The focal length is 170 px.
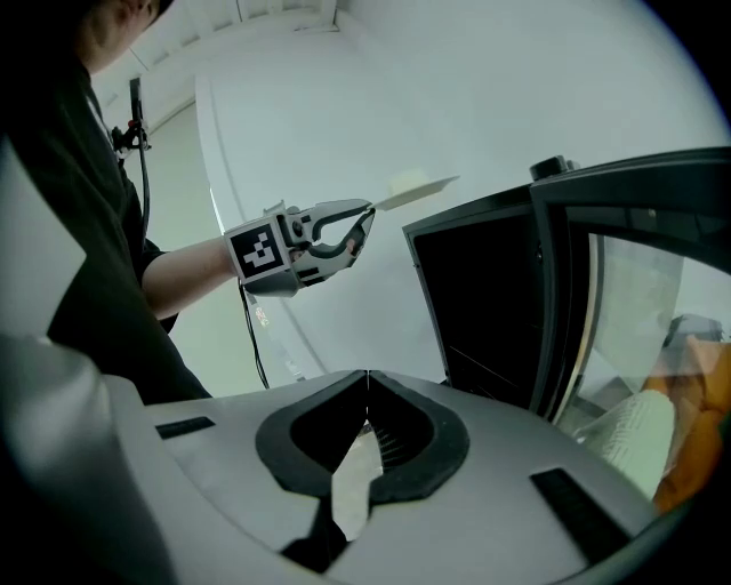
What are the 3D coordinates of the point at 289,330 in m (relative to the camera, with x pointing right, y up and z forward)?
(-0.362, -0.197, 0.741)

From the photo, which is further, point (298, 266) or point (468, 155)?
point (468, 155)

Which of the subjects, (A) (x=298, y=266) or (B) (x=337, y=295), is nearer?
(A) (x=298, y=266)

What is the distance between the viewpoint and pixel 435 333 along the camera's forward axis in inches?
20.21

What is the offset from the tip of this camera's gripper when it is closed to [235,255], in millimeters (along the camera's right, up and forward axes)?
(-116, 83, 30)

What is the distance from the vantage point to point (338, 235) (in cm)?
71.8

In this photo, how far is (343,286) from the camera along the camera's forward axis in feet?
2.498

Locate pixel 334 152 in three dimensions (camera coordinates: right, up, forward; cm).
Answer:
(-15.4, 60.5, 65.0)

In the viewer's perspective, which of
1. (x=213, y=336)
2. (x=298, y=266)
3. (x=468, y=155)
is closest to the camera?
(x=298, y=266)

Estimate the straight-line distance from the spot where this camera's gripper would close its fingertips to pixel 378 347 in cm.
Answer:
78.6

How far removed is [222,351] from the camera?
0.728m

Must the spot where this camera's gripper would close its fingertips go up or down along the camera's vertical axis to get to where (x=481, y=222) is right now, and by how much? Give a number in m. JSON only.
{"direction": "up", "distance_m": 0.149}

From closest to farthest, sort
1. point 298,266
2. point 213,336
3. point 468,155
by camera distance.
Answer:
point 298,266
point 468,155
point 213,336

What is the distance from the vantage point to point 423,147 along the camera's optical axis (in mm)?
722

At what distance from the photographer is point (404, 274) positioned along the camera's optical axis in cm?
81.2

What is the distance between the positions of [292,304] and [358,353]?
39.4 centimetres

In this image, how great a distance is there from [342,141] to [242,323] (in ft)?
3.236

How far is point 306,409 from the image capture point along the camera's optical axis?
60mm

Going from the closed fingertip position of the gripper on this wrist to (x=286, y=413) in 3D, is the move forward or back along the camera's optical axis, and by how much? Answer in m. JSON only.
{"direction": "back", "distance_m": 0.050}

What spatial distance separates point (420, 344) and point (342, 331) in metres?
0.435

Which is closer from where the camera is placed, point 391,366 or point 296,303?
point 296,303

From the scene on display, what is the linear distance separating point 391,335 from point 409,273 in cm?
32.1

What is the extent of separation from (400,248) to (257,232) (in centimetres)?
70.7

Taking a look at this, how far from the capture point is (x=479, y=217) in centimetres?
21.5

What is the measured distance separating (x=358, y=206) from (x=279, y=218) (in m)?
0.109

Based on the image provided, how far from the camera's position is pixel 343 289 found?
76.4 cm

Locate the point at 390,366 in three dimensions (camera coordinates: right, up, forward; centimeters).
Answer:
(11.7, -42.3, 88.2)
